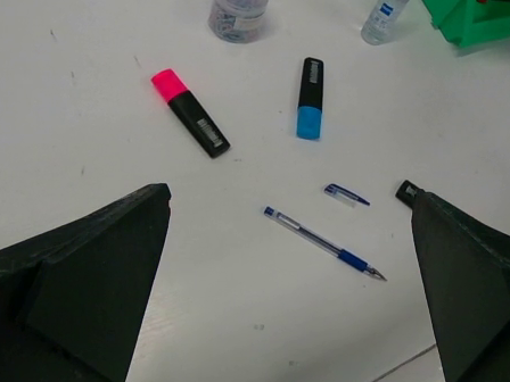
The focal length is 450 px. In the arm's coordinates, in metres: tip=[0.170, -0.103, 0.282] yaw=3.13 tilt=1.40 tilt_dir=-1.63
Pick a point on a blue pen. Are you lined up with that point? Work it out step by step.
Blue pen: pixel (269, 212)
Where the gripper would land if it went straight down: (207, 315)
Offset right in the picture ≈ 0.048 m
Offset up in the picture ≈ 0.098 m
Picture right, in the arm's axes = (cos(yaw), sin(yaw)) = (cos(3.13), sin(3.13)) = (-1.000, 0.012)
Picture up, in the arm's axes = (-sin(yaw), cos(yaw)) = (-0.012, -1.000)
Move = offset right × picture right + offset up × picture up = 0.048 × (-1.000, 0.012) + 0.098 × (-0.012, -1.000) = (-0.049, -0.097) m
New position = tip + move = (0.170, -0.103) + (-0.049, -0.097) = (0.121, -0.200) m
Length of the move = √((-0.049)² + (-0.097)²) = 0.109 m
Lined up (within 0.02 m)? 0.109 ≥ 0.02, so no
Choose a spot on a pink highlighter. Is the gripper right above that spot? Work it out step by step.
Pink highlighter: pixel (181, 100)
Where the gripper would land if it went straight down: (207, 315)
Offset right in the picture ≈ -0.050 m
Offset up in the picture ≈ 0.198 m
Picture right, in the arm's axes = (cos(yaw), sin(yaw)) = (cos(3.13), sin(3.13)) = (-1.000, 0.012)
Picture up, in the arm's axes = (-sin(yaw), cos(yaw)) = (-0.012, -1.000)
Move = offset right × picture right + offset up × picture up = -0.050 × (-1.000, 0.012) + 0.198 × (-0.012, -1.000) = (0.048, -0.199) m
New position = tip + move = (0.170, -0.103) + (0.048, -0.199) = (0.218, -0.302) m
Length of the move = √(0.048² + (-0.199)²) = 0.205 m
Lined up (within 0.02 m)? 0.205 ≥ 0.02, so no
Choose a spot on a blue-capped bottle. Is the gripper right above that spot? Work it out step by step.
Blue-capped bottle: pixel (393, 0)
Where the gripper would land if it went straight down: (207, 315)
Offset right in the picture ≈ 0.163 m
Offset up in the picture ≈ 0.340 m
Picture right, in the arm's axes = (cos(yaw), sin(yaw)) = (cos(3.13), sin(3.13)) = (-1.000, 0.012)
Picture up, in the arm's axes = (-sin(yaw), cos(yaw)) = (-0.012, -1.000)
Move = offset right × picture right + offset up × picture up = 0.163 × (-1.000, 0.012) + 0.340 × (-0.012, -1.000) = (-0.167, -0.338) m
New position = tip + move = (0.170, -0.103) + (-0.167, -0.338) = (0.003, -0.441) m
Length of the move = √((-0.167)² + (-0.338)²) = 0.377 m
Lined up (within 0.02 m)? 0.377 ≥ 0.02, so no
